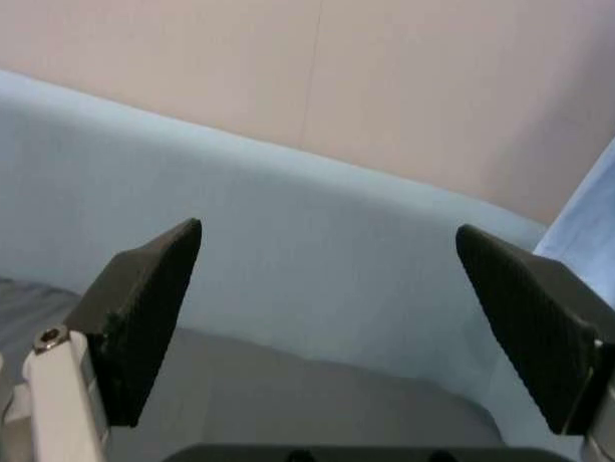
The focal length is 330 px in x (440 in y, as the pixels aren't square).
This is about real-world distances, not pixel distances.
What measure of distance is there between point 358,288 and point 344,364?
0.160 metres

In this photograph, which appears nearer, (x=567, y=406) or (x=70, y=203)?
(x=567, y=406)

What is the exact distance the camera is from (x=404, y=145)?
0.827 meters

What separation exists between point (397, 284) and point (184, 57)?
2.176 feet

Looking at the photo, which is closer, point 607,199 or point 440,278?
point 607,199

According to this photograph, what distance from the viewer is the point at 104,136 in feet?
2.374

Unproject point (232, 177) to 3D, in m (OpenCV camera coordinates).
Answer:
(-0.173, -0.092, 0.746)

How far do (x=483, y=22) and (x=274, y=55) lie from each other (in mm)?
476

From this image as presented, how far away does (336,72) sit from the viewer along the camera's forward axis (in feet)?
2.552

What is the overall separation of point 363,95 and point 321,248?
296 millimetres

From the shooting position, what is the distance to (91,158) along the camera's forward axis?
737 mm

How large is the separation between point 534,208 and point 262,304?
2.433 ft

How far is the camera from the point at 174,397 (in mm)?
629

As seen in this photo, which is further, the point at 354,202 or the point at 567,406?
the point at 354,202

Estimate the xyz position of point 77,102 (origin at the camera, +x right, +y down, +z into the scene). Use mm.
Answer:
(-520, -217, 722)

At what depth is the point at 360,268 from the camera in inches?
31.70

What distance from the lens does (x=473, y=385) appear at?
2.855ft

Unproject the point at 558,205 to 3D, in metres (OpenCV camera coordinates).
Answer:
(0.660, -0.050, 0.861)

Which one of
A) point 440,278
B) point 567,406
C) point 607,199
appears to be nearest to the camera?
point 567,406

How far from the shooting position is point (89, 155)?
2.411ft

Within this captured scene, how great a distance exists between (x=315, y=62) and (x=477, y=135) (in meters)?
0.422

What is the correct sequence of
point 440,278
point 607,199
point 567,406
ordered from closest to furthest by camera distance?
point 567,406, point 607,199, point 440,278

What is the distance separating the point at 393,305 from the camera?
0.830 m
